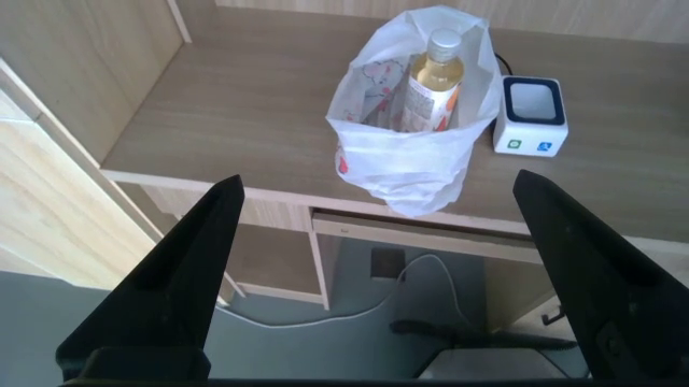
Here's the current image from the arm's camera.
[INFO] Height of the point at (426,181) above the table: 6.3 centimetres.
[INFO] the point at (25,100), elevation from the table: 13.4 centimetres.
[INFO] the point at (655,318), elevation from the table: 35.6 centimetres.
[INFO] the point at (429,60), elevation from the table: 15.0 centimetres.
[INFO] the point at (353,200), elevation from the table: 0.0 centimetres.
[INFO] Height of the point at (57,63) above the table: 14.3 centimetres.
